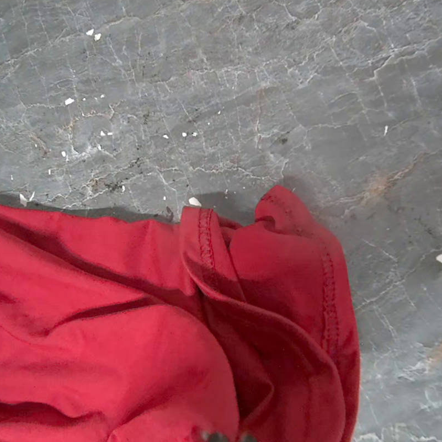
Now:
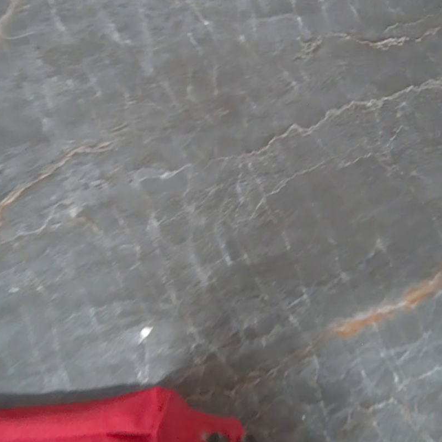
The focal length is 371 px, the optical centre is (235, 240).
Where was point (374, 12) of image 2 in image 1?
out of view
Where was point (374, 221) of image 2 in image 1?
out of view
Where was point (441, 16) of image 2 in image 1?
out of view
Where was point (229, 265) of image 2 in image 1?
out of view
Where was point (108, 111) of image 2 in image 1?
out of view
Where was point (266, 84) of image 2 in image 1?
out of view
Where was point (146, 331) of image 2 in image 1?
out of view
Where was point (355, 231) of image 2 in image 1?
out of view
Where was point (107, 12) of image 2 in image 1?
out of view
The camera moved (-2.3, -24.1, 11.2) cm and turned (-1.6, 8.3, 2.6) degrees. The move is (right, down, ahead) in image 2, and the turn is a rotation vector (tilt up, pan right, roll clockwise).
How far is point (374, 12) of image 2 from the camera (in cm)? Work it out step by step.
Same point in image 1: out of view, so can't triangulate
Estimated depth ≈ 17.9 cm
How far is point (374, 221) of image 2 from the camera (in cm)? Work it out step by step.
Same point in image 1: out of view, so can't triangulate
Estimated depth ≈ 16.5 cm
